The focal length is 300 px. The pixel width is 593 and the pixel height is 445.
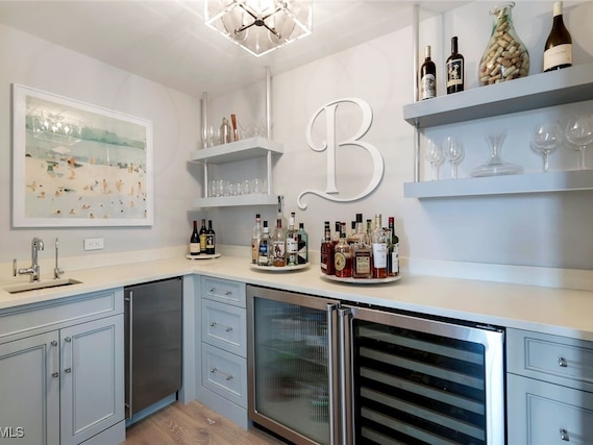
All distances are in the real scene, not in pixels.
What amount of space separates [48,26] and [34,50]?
0.68 feet

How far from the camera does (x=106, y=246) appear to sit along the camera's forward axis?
2165 mm

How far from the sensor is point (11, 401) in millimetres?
1244

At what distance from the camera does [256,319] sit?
1.72 metres

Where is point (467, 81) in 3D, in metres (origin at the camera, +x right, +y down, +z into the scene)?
(0.94, -0.78, 1.67)

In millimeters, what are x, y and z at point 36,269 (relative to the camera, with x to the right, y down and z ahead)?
(-1509, 272, 1662)

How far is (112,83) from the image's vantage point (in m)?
2.21

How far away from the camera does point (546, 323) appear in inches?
38.7

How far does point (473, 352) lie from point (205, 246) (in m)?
2.10

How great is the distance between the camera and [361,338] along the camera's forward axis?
1.40 metres

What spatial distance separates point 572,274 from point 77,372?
2.43 metres

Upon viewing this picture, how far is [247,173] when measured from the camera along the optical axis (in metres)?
2.61

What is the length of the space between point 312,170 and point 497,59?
1.22 metres

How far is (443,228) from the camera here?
1.74 m

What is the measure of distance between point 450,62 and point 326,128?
0.85 metres

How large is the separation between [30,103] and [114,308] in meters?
1.39

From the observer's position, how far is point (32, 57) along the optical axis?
1.81 meters

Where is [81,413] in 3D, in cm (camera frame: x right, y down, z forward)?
(-109, 97, 146)

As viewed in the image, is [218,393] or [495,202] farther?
[218,393]

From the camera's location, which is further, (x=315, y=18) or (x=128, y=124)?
(x=128, y=124)

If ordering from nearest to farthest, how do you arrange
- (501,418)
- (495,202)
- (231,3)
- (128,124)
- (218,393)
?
1. (501,418)
2. (231,3)
3. (495,202)
4. (218,393)
5. (128,124)

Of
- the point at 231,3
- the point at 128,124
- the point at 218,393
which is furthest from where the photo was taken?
the point at 128,124

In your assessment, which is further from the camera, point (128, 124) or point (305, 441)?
point (128, 124)
